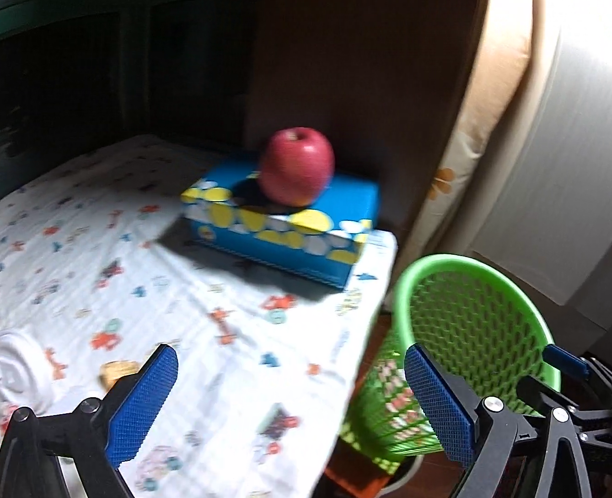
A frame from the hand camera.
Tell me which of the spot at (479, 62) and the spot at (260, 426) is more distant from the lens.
The spot at (479, 62)
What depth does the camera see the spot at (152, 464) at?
Around 6.4 inches
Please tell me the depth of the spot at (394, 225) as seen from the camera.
Around 17.1 inches
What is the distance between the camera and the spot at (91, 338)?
Around 9.4 inches
